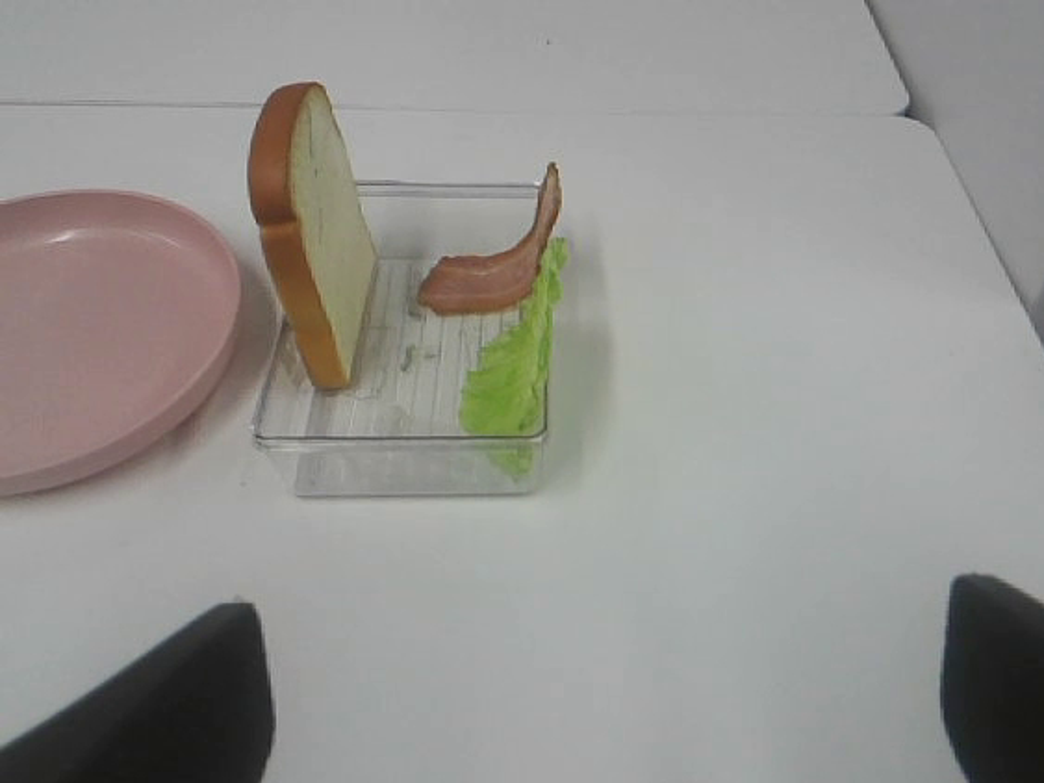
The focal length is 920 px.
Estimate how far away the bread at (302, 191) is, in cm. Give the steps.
Physical size ≈ 13.7 cm
Opposite edges: (274, 93), (352, 366)
Size in the image = √((352 - 274)² + (366 - 93)²) = 284 px
Distance from the camera = focal length × physical size / size in the image = 920 × 13.7 / 284 = 44.4 cm
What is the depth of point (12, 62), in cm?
67.2
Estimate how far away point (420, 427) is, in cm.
47.4
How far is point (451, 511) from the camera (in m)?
0.44
